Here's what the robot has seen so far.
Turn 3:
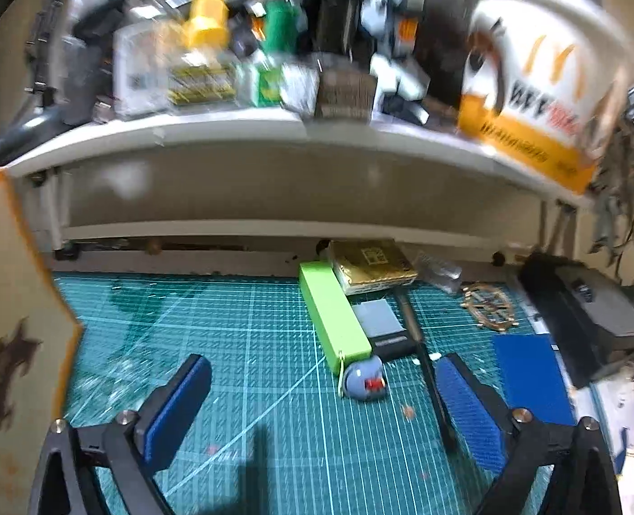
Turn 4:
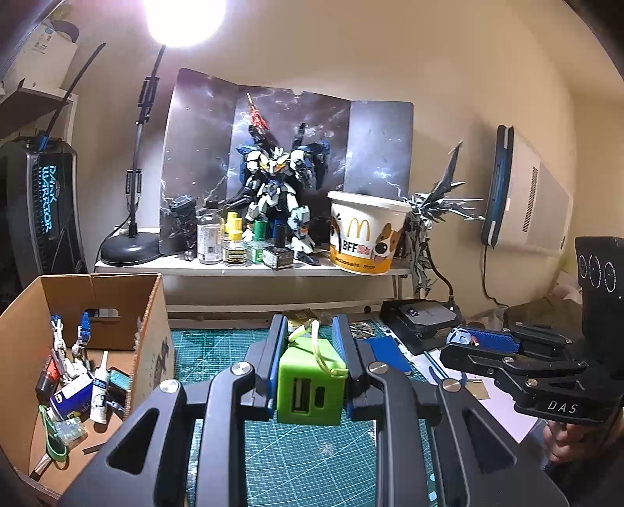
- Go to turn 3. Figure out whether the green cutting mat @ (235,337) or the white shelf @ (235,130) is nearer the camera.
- The white shelf
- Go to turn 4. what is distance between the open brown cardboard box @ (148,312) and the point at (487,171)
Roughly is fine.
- 110 centimetres
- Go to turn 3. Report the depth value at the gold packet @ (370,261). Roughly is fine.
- 24 centimetres
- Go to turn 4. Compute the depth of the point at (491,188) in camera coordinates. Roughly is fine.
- 71 centimetres
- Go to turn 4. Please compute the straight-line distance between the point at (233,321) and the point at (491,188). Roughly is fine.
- 99 centimetres
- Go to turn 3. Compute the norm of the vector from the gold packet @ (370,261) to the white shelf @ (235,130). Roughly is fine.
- 16 centimetres
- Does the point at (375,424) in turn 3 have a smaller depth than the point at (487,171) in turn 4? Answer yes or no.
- Yes
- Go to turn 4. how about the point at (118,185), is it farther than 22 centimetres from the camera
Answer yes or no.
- Yes
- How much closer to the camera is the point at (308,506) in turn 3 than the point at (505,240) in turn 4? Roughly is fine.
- 62 centimetres
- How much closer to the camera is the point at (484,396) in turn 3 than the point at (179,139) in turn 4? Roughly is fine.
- 30 centimetres
